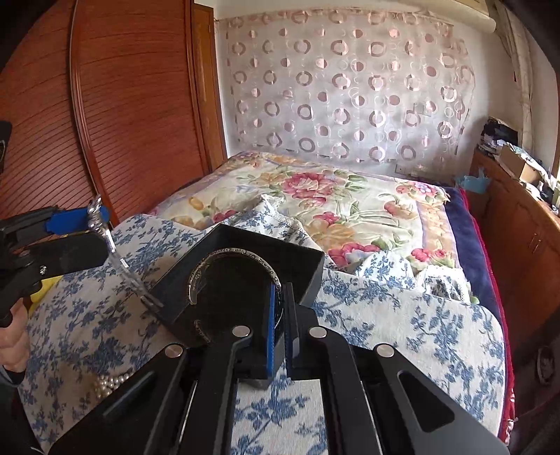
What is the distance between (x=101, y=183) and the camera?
0.656m

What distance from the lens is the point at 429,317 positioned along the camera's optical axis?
183mm

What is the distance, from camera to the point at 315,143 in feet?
6.106

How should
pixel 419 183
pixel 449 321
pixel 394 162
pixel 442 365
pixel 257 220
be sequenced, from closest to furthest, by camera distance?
pixel 442 365
pixel 449 321
pixel 257 220
pixel 419 183
pixel 394 162

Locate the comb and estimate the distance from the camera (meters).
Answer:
[105, 238], 0.085 meters

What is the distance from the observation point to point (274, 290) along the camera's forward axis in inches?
4.47

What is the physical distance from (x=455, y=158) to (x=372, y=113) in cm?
85.7

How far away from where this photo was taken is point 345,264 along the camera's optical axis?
60.6 centimetres

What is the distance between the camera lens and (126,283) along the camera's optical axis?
250 mm

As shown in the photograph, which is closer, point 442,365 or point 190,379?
point 190,379

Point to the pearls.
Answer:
[109, 383]

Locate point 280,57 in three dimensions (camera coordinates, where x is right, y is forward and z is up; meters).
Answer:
(0.018, 1.434, 1.593)

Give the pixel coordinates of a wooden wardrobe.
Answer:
(105,105)

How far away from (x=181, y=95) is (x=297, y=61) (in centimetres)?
113.5

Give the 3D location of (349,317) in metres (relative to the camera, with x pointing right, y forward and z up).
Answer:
(0.072, 0.202, -0.083)

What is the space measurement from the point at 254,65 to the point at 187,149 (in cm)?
122.2

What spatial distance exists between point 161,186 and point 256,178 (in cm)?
52.6

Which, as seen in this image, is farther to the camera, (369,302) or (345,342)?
(369,302)

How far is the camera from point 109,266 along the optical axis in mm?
279

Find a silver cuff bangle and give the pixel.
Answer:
(224,266)

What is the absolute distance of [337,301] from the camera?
8.62 inches
